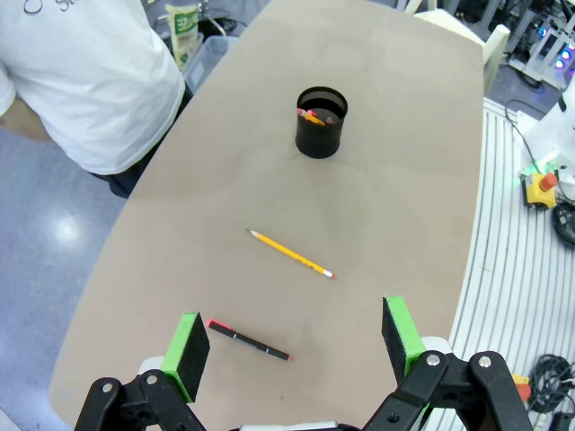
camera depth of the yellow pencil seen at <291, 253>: 50.8 centimetres
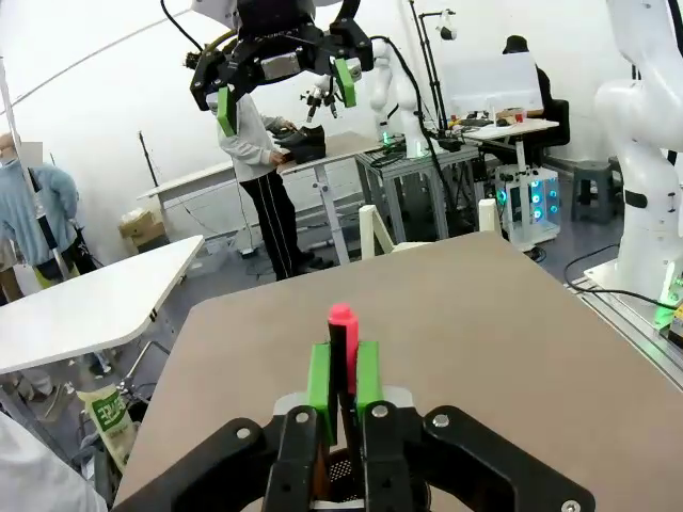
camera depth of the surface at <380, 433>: 10.0 centimetres
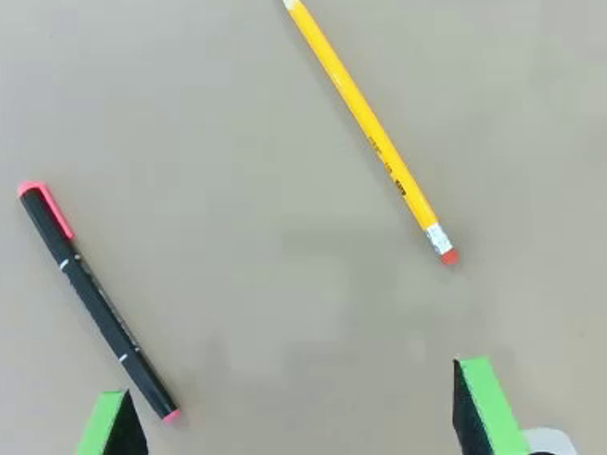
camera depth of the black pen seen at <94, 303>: 25.2 centimetres
